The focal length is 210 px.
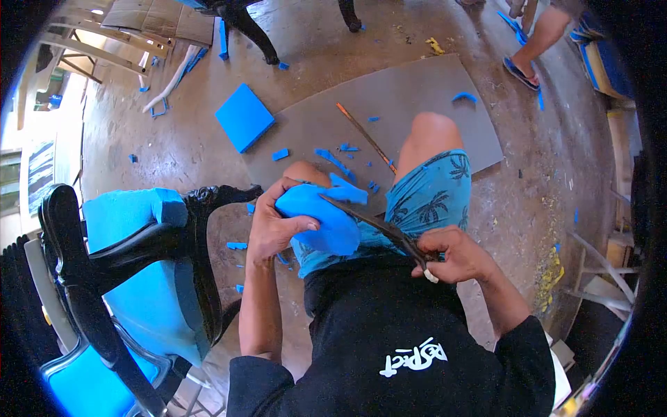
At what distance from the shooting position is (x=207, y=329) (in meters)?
0.388

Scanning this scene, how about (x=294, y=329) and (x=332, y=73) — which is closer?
(x=332, y=73)

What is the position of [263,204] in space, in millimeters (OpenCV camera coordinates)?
(-82, -1, 283)

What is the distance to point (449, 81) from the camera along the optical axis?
593 mm

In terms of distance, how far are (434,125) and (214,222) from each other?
830 millimetres

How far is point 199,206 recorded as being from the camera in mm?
388

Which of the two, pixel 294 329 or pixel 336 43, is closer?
pixel 336 43

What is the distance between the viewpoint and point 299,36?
0.646 metres

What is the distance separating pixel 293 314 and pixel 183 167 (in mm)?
810

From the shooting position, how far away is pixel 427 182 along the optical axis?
14.88 inches

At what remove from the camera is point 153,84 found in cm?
78.7

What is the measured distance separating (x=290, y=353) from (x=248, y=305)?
0.813 m

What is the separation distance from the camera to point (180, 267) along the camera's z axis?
0.316 m

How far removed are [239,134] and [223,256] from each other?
511 millimetres

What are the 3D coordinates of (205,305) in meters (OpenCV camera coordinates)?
(-0.267, 0.226, 0.386)

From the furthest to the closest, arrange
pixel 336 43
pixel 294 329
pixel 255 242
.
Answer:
pixel 294 329 > pixel 336 43 > pixel 255 242

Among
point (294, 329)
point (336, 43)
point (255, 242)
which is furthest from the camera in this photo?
point (294, 329)

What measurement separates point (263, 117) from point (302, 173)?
0.911 feet

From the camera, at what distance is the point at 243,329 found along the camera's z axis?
0.312 m

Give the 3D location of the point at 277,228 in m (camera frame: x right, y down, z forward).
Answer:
(-0.061, 0.032, 0.280)

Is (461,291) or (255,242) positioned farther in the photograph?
(461,291)

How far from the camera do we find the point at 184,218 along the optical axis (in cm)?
34.1

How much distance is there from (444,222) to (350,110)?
0.474 m
